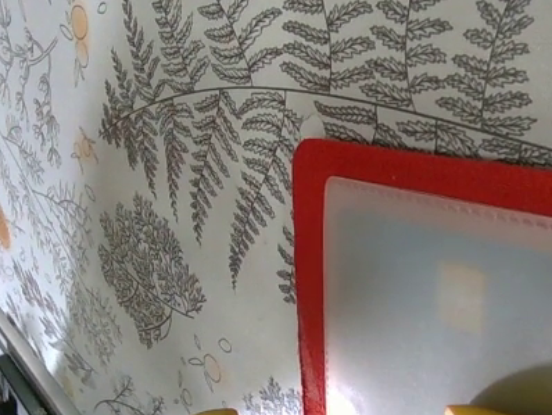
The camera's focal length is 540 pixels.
What's the depth to pixel column 427, row 357? In cm, please.
9.6

Next, the distance between pixel column 341, row 337 and pixel column 307, row 175. In cm, please.
3.5

Need the farther of pixel column 74, row 174 and pixel column 271, row 390 from the camera.
pixel column 74, row 174

